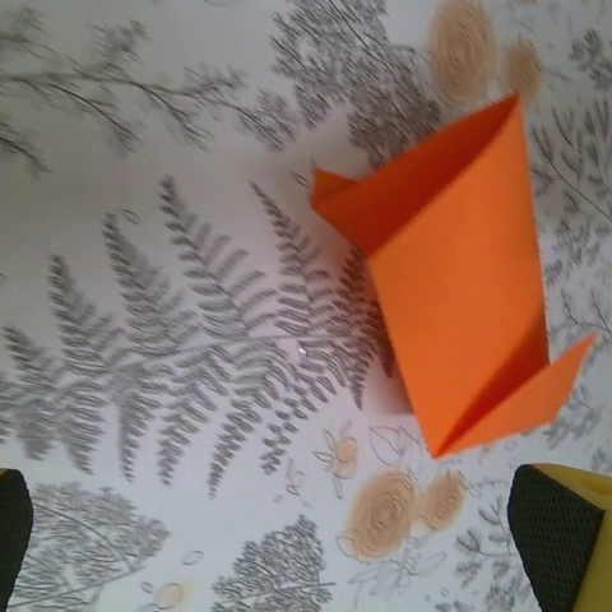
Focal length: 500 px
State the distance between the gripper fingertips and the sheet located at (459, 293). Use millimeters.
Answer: 105 mm
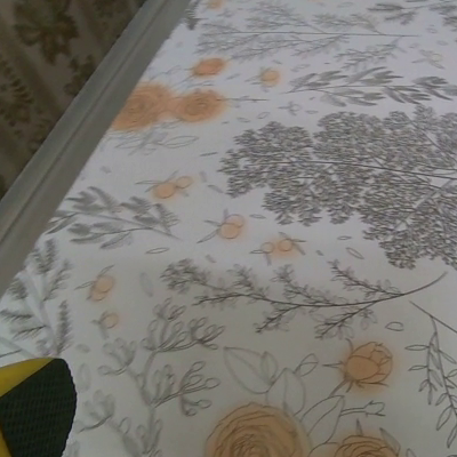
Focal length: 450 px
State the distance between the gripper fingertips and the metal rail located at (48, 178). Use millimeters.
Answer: 270 mm
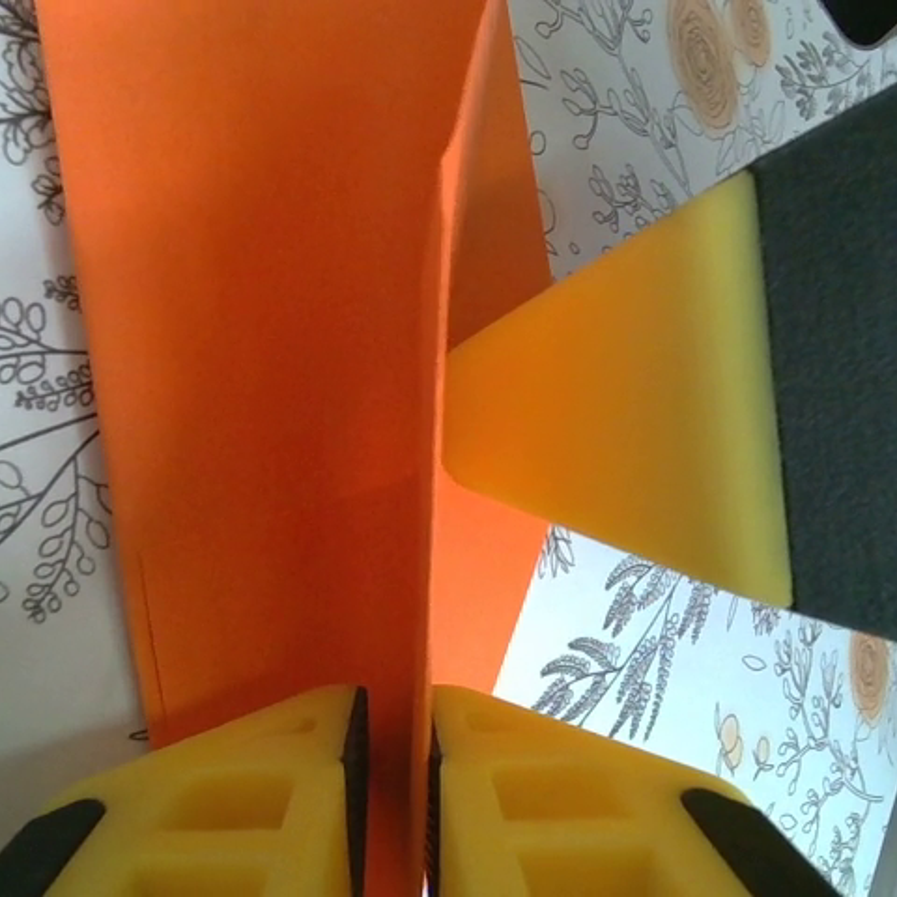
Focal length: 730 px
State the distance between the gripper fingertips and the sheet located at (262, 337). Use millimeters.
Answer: 52 mm
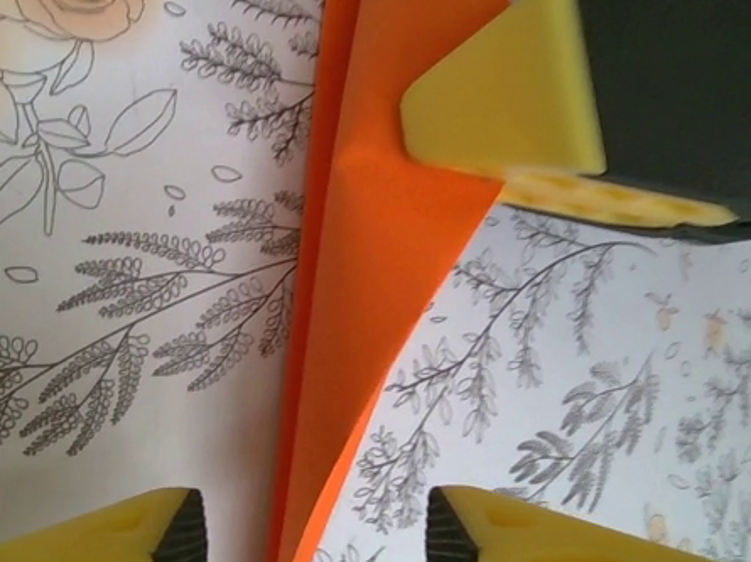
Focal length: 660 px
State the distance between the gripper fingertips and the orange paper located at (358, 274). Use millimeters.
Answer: 53 mm
